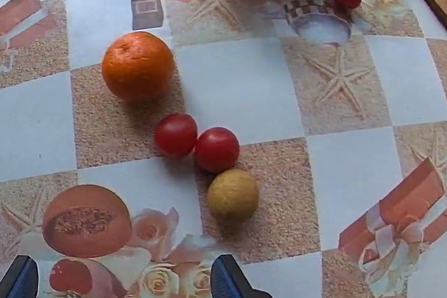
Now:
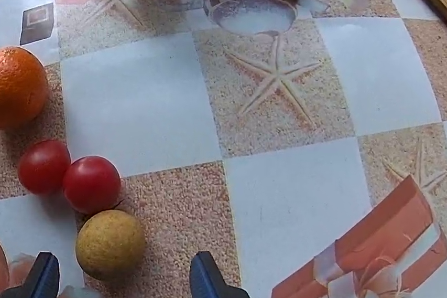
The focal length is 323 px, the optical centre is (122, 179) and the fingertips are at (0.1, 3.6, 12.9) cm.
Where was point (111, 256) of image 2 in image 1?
[243, 201]
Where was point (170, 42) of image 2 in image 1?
[263, 44]
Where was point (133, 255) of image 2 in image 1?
[255, 203]
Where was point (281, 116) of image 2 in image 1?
[343, 107]
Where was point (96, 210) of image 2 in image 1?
[222, 169]
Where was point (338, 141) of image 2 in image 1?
[380, 129]
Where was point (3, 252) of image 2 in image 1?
[126, 208]
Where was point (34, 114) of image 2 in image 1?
[162, 90]
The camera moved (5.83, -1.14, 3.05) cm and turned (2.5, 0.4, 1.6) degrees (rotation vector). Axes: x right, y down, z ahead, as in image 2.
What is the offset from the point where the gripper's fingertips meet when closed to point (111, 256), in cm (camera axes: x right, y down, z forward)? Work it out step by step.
Same point in image 1: (243, 201)
Lens distortion: small
Without the rotation = (243, 201) rotated by (-2.5, -0.4, -1.6) degrees = (242, 212)
Parallax in x = 242 − 111 = 131 px
Pixels from centre = 242 − 122 = 120 px
Depth = (focal length × move right − pixels from centre × move ahead) / parallax = (323 × 5.83 − 120 × 3.05) / 131 = (1883.09 − 366) / 131 = 1517.09 / 131 = 11.6 cm
Right of the camera = (x − centre x) × depth / focal length = (111 − 122) × 11.6 / 323 = -0.4 cm
Down from the camera = (y − centre y) × depth / focal length = (256 − 179) × 11.6 / 323 = 2.8 cm
From the fingertips = (right, down, depth) − fingertips = (-0.4, 2.8, 11.6) − (0.1, 3.6, 12.9) = (-0.5, -0.8, -1.3) cm
If I closed now, would that point be between the fingertips? maybe
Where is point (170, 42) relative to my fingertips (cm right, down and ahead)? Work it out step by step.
Same point in image 1: (263, 44)
Lens distortion: too large to triangulate
Estimated depth ≈ 14.0 cm
Right of the camera ≈ 2.2 cm
Down from the camera ≈ -6.4 cm
From the fingertips = (right, down, depth) − fingertips = (2.2, -6.4, 14.0) − (0.1, 3.6, 12.9) = (2.1, -10.0, 1.1) cm
If I closed now, would that point be between the fingertips? no
